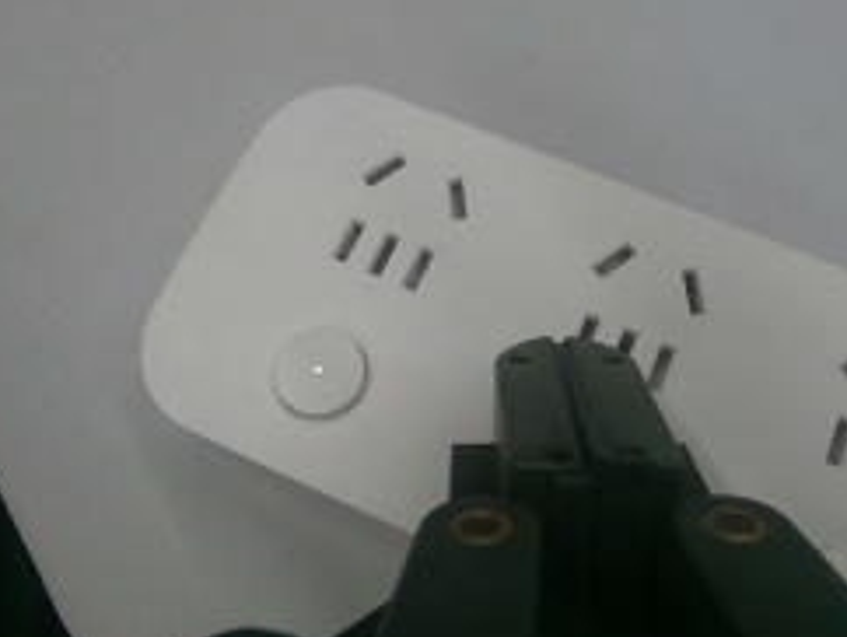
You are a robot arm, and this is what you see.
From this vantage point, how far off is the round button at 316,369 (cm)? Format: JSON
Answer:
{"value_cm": 12.0}
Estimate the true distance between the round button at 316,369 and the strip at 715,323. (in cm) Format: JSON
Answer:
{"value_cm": 6.4}
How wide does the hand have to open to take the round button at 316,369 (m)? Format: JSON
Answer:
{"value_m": 0.014}
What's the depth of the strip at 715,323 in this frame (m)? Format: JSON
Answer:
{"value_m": 0.123}
